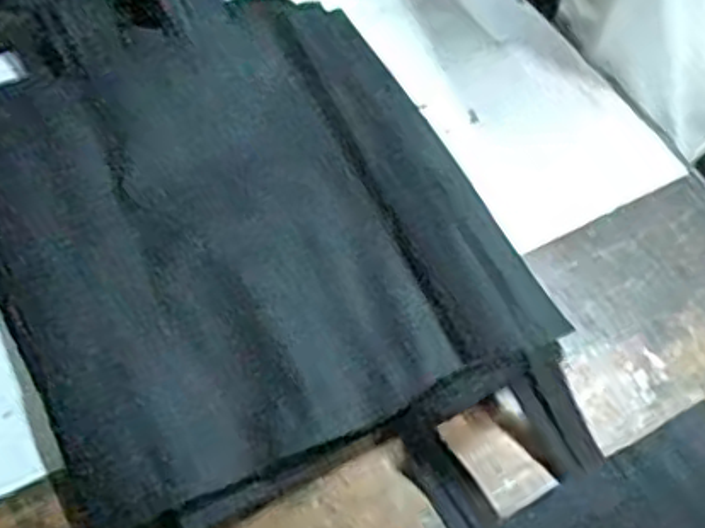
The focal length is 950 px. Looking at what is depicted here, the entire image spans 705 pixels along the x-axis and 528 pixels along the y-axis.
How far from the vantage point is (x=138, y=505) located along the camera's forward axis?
2.532 ft

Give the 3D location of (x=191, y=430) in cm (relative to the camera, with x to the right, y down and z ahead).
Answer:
(-13.3, 13.7, 80.7)

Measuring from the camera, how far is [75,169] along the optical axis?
36.83 inches

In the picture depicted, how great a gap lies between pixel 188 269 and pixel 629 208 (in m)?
0.45

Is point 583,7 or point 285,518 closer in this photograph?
point 285,518

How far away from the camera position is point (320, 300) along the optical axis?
2.765ft

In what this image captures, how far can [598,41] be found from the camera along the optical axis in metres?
1.13

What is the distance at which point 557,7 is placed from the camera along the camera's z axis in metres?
1.13

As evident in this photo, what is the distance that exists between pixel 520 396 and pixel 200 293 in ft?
0.97

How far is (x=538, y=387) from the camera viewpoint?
0.81 metres

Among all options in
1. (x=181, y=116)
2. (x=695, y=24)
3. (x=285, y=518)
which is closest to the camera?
(x=285, y=518)

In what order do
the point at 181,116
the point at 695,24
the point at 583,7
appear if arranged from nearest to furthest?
the point at 181,116
the point at 695,24
the point at 583,7

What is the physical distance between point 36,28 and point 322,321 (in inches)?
19.54

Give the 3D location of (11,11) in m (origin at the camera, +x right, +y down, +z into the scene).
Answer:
(-0.366, -0.272, 1.040)

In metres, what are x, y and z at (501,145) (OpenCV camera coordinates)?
(0.163, -0.130, 1.035)

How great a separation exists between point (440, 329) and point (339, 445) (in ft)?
0.43

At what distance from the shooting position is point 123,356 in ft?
2.78

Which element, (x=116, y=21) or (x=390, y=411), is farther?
(x=116, y=21)

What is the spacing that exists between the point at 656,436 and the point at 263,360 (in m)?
0.35

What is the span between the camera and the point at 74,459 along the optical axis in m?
0.79

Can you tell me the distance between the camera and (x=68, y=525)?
0.76m

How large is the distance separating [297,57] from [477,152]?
0.726 ft
